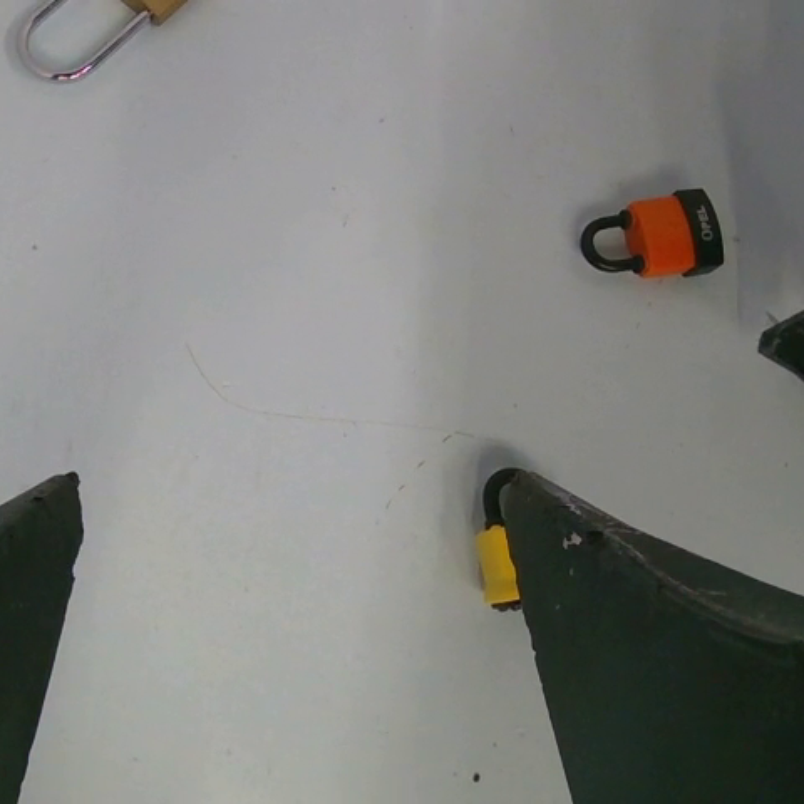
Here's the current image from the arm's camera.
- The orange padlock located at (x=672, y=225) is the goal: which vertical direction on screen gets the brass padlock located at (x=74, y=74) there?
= down
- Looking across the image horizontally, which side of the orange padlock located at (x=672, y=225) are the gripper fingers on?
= left
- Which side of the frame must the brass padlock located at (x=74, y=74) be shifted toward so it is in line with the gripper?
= right
